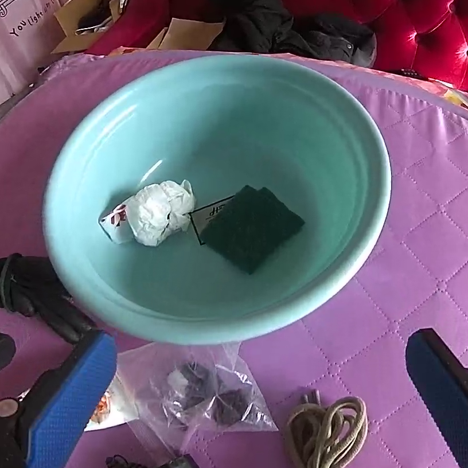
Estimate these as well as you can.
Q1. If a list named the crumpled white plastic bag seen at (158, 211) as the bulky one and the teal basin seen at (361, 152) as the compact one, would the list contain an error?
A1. yes

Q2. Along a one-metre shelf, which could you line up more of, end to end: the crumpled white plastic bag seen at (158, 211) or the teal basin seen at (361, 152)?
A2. the crumpled white plastic bag

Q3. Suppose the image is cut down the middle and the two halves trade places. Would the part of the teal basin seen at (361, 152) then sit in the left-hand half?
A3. yes

